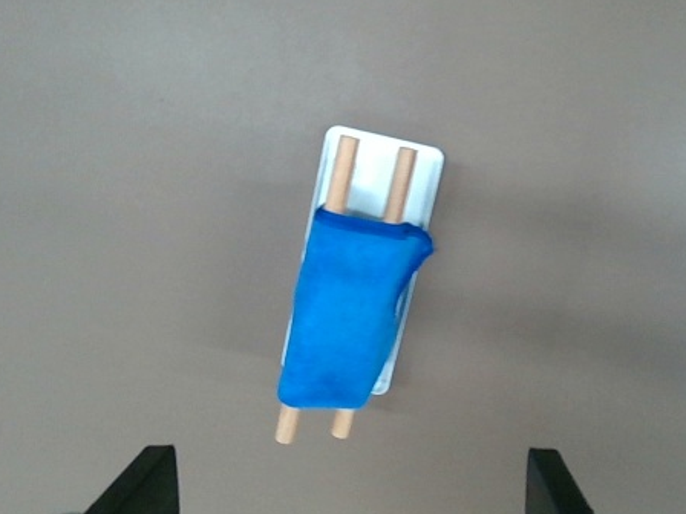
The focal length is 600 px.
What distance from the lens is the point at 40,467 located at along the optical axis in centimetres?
64.8

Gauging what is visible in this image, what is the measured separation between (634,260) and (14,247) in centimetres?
59.6

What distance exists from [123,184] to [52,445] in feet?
0.952

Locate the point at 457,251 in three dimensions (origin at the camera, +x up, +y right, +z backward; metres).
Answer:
(0.005, 0.107, -0.548)

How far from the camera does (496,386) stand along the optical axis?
0.566m

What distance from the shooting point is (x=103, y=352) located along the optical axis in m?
0.614

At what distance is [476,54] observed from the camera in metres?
0.515

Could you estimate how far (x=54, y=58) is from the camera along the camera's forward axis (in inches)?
22.32

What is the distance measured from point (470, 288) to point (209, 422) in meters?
0.298

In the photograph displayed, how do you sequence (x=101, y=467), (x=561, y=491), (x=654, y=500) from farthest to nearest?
(x=101, y=467)
(x=654, y=500)
(x=561, y=491)

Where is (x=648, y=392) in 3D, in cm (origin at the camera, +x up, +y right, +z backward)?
(-13.0, 29.3, -54.6)

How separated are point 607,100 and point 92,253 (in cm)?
50.3

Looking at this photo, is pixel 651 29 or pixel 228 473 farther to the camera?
pixel 228 473

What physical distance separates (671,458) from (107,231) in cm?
59.2

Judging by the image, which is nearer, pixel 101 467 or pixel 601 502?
pixel 601 502

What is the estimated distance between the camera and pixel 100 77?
22.22 inches

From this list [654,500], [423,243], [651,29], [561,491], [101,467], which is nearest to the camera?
[561,491]

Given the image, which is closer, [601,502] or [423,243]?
[423,243]

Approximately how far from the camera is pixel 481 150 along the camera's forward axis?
20.82 inches

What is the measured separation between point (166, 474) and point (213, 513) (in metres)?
0.536

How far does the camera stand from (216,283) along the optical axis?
1.921 ft

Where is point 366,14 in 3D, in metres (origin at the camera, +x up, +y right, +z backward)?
(0.214, 0.021, -0.522)

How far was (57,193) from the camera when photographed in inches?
23.25
